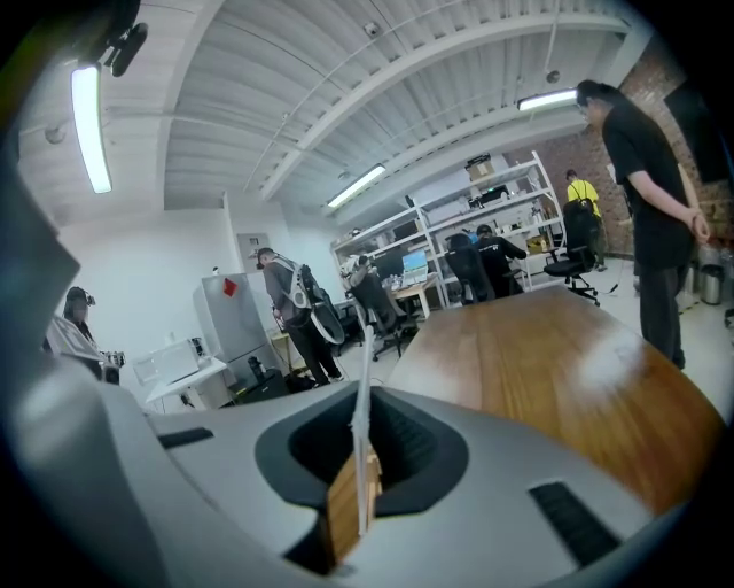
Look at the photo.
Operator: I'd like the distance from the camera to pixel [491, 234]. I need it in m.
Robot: 1.555 m.
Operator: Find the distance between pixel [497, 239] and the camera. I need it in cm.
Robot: 142.4 cm.
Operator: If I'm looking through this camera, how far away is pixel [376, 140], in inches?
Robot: 80.2 in.
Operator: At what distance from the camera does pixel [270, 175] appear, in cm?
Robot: 204.8 cm.
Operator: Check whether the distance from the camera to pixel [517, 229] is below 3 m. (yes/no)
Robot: Yes.
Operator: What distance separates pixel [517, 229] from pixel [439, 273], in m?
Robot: 1.297 m.
